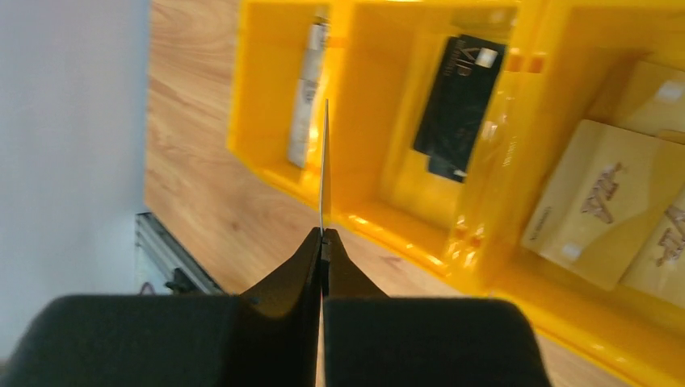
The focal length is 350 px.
Measured from the camera, is the point at [264, 92] farther than the point at [33, 229]?
No
From the camera's point of view, which is nearer: the point at [380, 199] or the point at [513, 219]?
The point at [513, 219]
Camera-to-point at [476, 149] range?
17.5 centimetres
